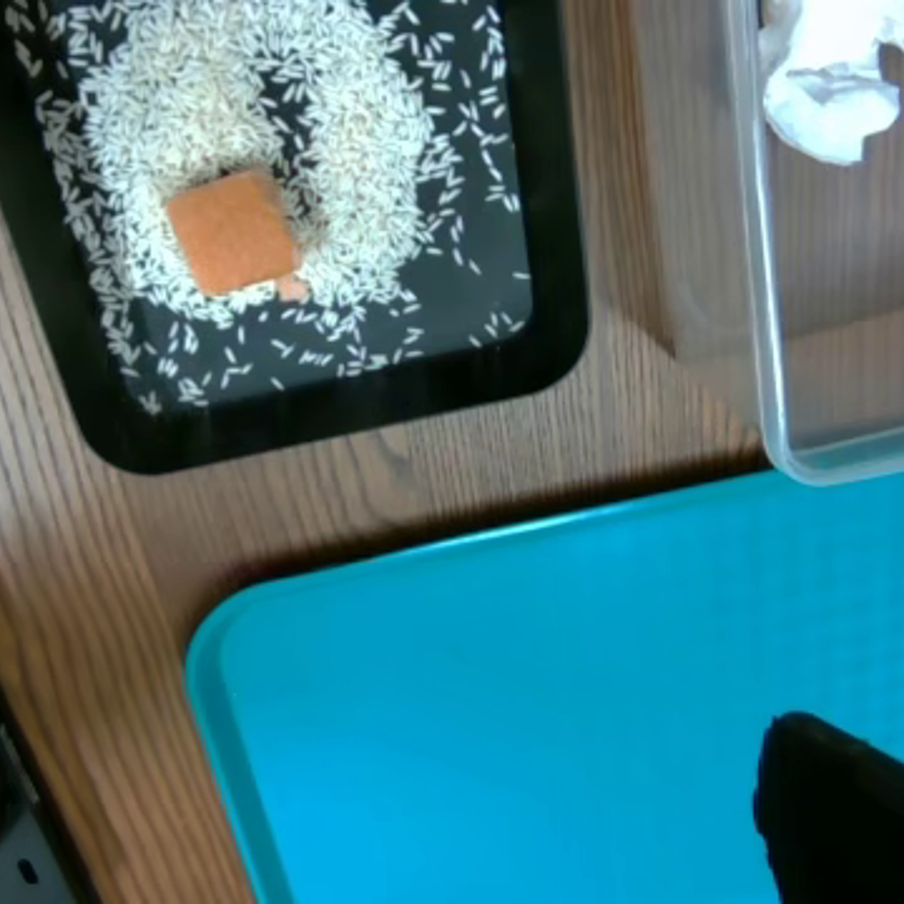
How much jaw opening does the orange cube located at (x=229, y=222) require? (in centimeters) I'd put it at 3.6 cm.
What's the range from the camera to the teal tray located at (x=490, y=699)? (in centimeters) The teal tray located at (x=490, y=699) sits about 39.5 cm away.
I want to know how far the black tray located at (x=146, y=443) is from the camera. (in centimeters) Roughly 32.2 cm from the viewpoint.
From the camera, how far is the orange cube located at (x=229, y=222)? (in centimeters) Approximately 28.0 cm.
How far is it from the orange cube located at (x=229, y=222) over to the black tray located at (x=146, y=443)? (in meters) It's about 0.095 m.
